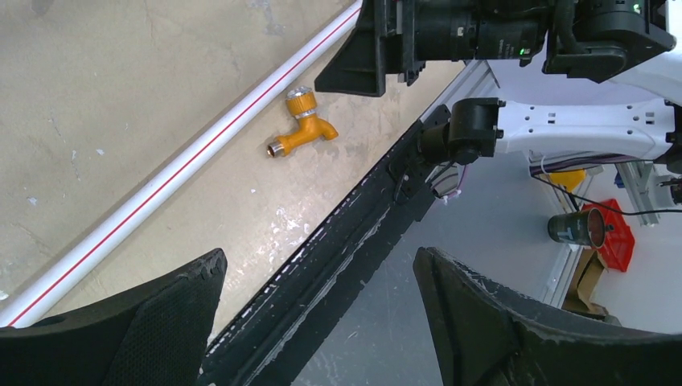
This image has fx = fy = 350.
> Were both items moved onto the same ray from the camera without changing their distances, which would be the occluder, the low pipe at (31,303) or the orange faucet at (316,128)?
the low pipe
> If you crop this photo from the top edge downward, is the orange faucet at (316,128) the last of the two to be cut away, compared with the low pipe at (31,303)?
no
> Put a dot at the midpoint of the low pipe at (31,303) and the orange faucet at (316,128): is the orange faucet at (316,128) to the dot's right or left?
right
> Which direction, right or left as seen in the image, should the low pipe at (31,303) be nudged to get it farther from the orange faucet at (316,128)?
left
